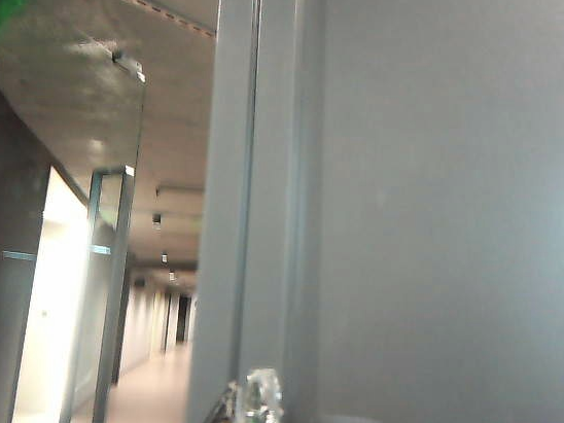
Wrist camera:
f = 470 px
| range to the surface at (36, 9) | 193.1 cm |
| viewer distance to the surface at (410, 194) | 22.9 cm |
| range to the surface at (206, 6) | 180.9 cm |
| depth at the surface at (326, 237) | 23.9 cm |
